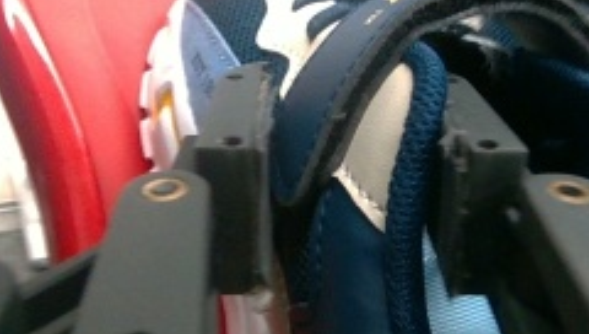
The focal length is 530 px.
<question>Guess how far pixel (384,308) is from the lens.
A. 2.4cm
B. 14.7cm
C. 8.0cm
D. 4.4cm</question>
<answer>C. 8.0cm</answer>
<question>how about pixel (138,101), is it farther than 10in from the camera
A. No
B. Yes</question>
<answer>A. No</answer>
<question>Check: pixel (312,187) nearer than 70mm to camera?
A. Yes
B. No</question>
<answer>B. No</answer>
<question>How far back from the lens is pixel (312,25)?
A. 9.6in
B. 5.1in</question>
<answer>B. 5.1in</answer>
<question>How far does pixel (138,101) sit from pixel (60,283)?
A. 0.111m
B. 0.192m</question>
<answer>A. 0.111m</answer>
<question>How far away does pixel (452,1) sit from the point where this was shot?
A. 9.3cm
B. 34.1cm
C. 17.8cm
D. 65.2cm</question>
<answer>A. 9.3cm</answer>
